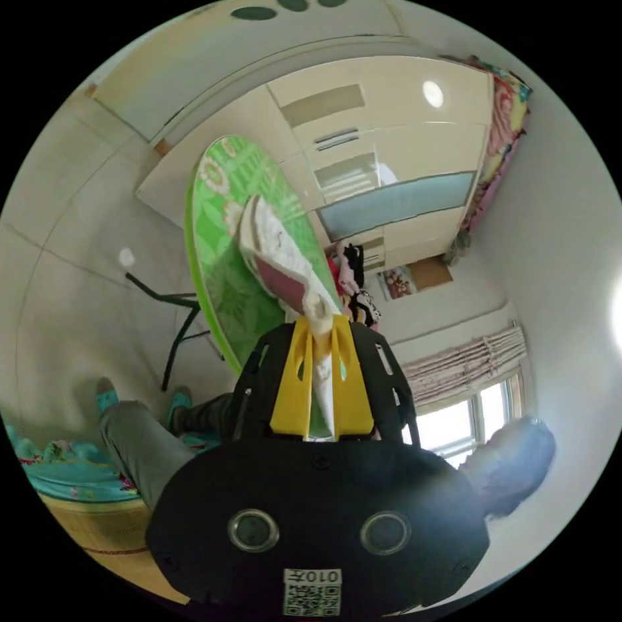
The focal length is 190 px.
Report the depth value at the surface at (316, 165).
Its depth is about 1.04 m.

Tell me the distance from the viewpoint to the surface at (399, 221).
1.70 m.

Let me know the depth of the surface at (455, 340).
Maybe 2.26 m.

